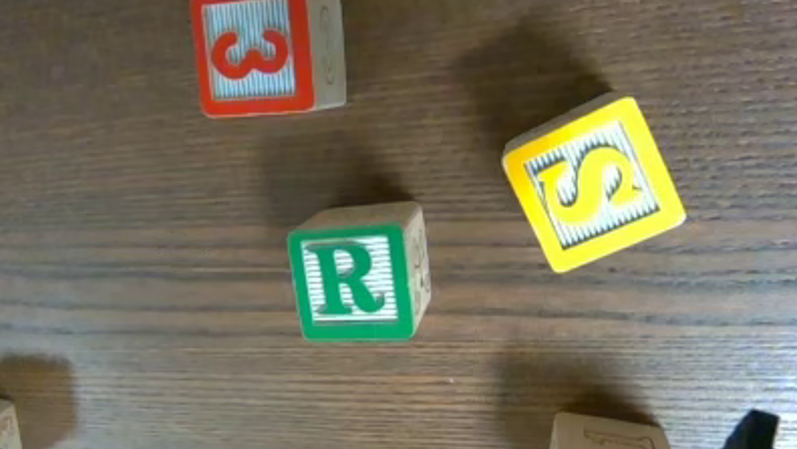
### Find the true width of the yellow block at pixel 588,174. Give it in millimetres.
30

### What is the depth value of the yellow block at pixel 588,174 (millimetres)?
144

